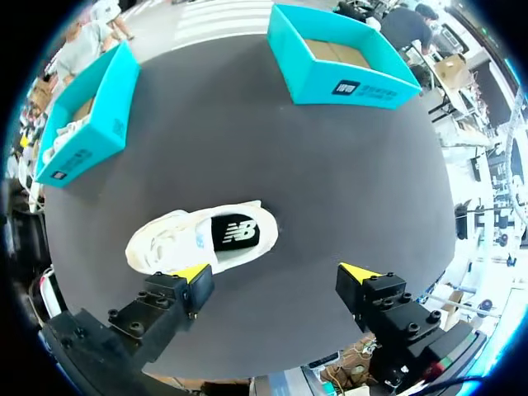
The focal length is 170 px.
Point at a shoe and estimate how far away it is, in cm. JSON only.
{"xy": [224, 237], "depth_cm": 26.9}
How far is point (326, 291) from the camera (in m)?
0.331
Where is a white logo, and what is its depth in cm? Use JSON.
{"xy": [242, 231], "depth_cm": 27.3}
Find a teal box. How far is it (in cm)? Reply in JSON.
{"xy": [316, 82], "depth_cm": 27.0}
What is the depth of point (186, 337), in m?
0.270
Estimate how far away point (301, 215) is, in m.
0.333
